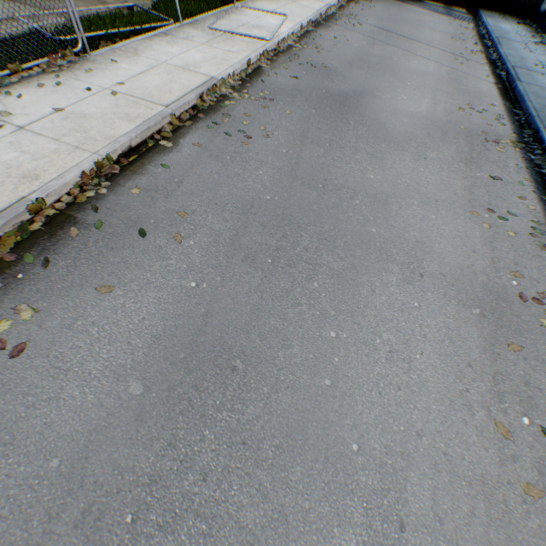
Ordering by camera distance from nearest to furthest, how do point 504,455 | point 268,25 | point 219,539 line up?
point 219,539 → point 504,455 → point 268,25

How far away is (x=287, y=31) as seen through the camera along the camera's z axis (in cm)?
936

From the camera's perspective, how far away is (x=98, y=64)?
19.9 ft

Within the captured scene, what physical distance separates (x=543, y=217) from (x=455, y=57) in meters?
9.73

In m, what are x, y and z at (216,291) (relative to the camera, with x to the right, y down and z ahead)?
(-0.66, 0.21, 3.20)

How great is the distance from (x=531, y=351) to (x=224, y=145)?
545 cm

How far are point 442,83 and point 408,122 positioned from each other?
3.76m

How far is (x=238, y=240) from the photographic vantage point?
3713 mm

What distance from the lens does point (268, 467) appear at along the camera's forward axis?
2.26 meters

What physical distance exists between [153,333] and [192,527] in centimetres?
161

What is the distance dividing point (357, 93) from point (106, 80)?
19.7ft

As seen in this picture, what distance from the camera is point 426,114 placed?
23.0 ft

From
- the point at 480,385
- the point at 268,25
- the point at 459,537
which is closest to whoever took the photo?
the point at 459,537

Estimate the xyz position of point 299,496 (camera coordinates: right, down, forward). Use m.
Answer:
(0.21, 1.78, 2.17)

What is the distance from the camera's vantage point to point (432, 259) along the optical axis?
12.9 feet

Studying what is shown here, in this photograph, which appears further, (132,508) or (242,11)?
(242,11)

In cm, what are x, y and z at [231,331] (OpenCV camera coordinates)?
(-44, 63, 293)

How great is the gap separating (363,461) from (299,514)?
0.68 meters

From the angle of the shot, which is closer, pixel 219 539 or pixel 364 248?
pixel 219 539

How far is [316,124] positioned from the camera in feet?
19.6

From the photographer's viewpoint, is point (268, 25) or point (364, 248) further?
point (268, 25)

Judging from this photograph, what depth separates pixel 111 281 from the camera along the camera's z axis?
3.12 meters

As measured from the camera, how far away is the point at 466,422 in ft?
8.69
